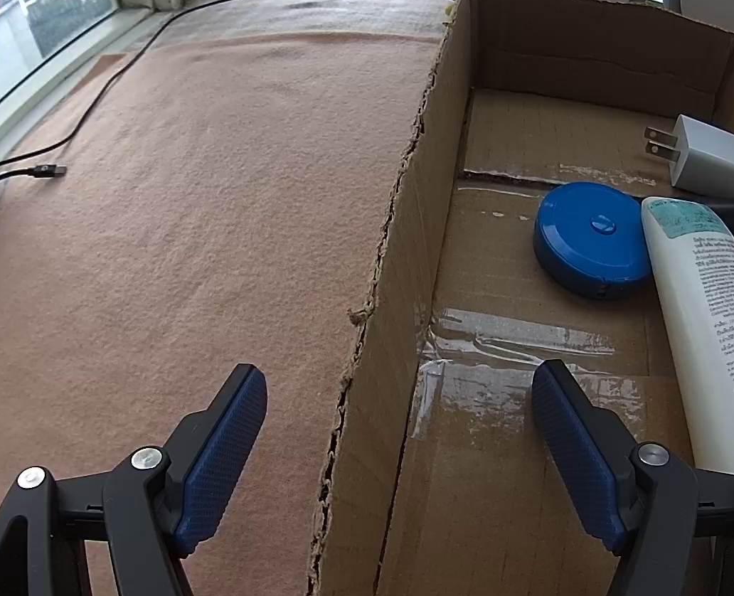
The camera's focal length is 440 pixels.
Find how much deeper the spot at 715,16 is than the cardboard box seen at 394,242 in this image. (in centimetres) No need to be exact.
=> 13 cm
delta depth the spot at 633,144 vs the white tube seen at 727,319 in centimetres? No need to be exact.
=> 9 cm
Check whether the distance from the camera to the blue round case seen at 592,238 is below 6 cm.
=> no
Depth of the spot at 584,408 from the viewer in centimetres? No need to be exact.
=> 9 cm
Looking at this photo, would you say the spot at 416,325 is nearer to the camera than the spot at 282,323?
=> yes
